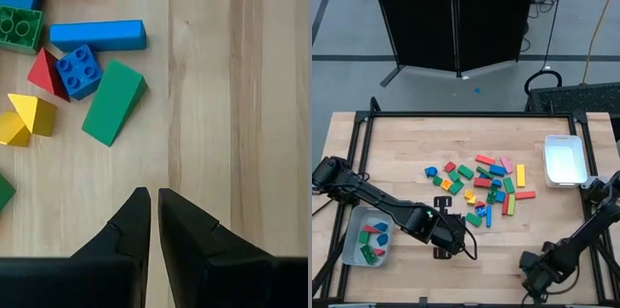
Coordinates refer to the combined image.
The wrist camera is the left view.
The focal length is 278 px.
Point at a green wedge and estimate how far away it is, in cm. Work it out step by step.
Pixel: (114, 102)
Opposite edges: (93, 136), (131, 68)
Size in pixels = √((131 − 93)² + (136 − 68)²) = 78 px
Physical size ≈ 6.3 cm
Depth = focal length × physical size / size in pixels = 278 × 6.3 / 78 = 22.5 cm
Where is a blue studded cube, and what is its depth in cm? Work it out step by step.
Pixel: (77, 72)
Opposite edges: (70, 53), (90, 93)
Size in pixels = √((90 − 70)² + (93 − 53)²) = 45 px
Physical size ≈ 3.6 cm
Depth = focal length × physical size / size in pixels = 278 × 3.6 / 45 = 22.2 cm
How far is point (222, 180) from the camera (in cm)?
21.5
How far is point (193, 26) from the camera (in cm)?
22.4
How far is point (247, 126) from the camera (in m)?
0.212
